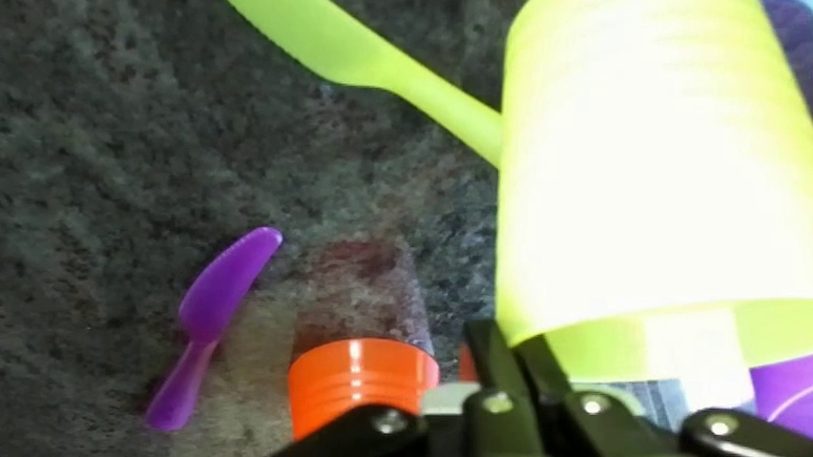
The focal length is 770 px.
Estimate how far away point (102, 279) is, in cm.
31.6
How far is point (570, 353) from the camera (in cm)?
19.6
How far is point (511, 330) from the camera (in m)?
0.157
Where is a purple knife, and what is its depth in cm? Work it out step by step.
Pixel: (214, 306)
Opposite edges: (178, 309), (223, 333)
Size in the image = sqrt((223 - 178)^2 + (333 - 309)^2) = 51 px
Real size ≈ 2.3 cm
Depth = focal length * real size / size in the image = 770 * 2.3 / 51 = 34.7 cm
